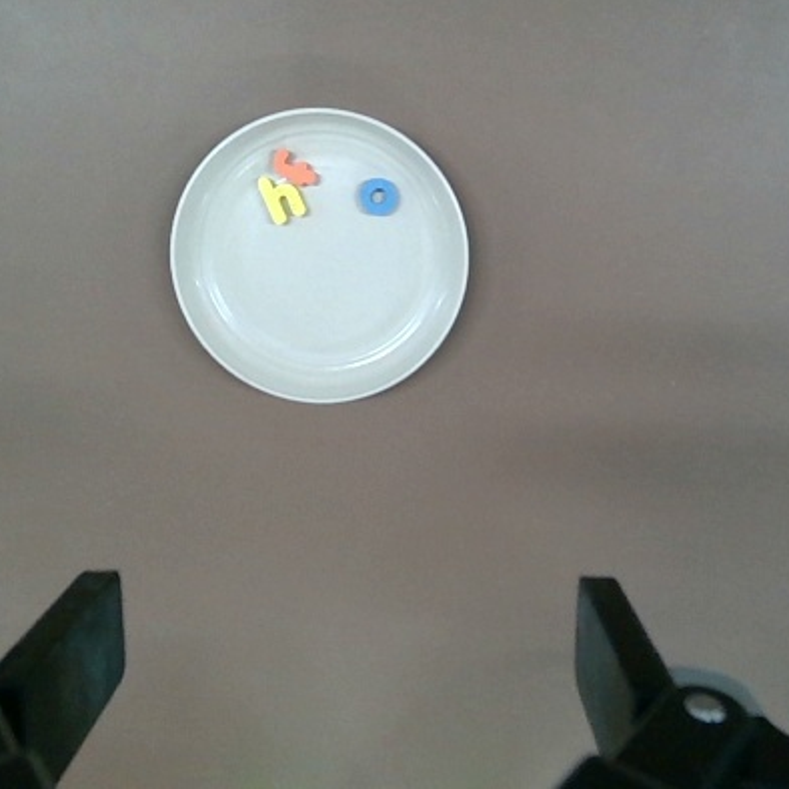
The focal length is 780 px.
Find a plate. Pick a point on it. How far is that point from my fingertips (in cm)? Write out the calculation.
Where the fingertips would meet: at (356, 593), depth ≈ 16.4 cm
Plate: at (319, 239), depth ≈ 53.5 cm
Forward = object depth - fingertip depth = 53.5 - 16.4 = 37.1 cm
Right of the fingertips ≈ -5.0 cm
Down from the fingertips ≈ -10.9 cm
Straight-line distance = √(forward² + right² + down²) = √(37.1² + (-5.0)² + (-10.9)²) = 39.0 cm
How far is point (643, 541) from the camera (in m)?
0.584
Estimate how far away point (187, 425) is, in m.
0.567
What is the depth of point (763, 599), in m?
0.594
